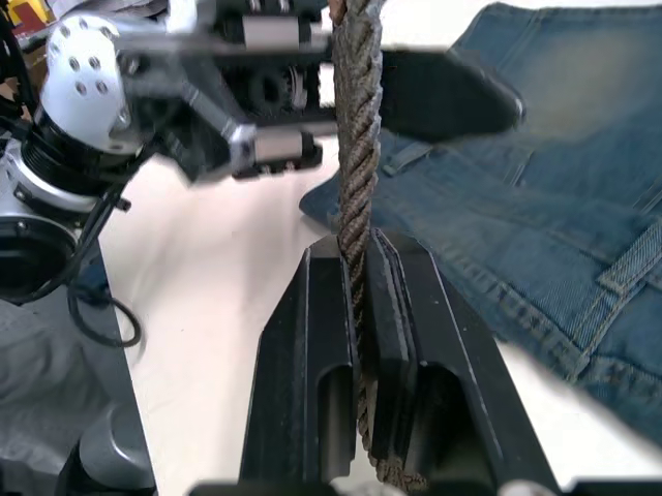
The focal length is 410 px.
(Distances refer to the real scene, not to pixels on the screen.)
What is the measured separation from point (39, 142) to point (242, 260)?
0.154 metres

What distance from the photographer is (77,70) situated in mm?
194

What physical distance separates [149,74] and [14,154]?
0.509 ft

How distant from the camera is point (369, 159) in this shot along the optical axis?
0.246ft

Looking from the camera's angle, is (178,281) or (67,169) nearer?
(67,169)

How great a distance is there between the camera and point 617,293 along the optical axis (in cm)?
19.3

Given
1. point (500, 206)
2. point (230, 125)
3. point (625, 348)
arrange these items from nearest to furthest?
point (230, 125), point (625, 348), point (500, 206)

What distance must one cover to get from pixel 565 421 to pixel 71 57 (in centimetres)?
29.3

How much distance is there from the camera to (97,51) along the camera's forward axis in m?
0.188

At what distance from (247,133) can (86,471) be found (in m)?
0.393

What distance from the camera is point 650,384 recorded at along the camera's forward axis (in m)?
0.172

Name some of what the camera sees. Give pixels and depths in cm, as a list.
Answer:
- braided belt (357, 155): 7.5 cm

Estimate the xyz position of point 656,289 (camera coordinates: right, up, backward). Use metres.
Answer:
(0.153, -0.022, -0.188)

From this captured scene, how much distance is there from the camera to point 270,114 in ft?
0.466

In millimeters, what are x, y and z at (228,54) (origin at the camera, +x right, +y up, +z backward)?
(-36, 66, -140)

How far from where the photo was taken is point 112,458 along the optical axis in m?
0.349

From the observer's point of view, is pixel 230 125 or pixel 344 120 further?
pixel 230 125

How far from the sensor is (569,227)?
22.8 centimetres
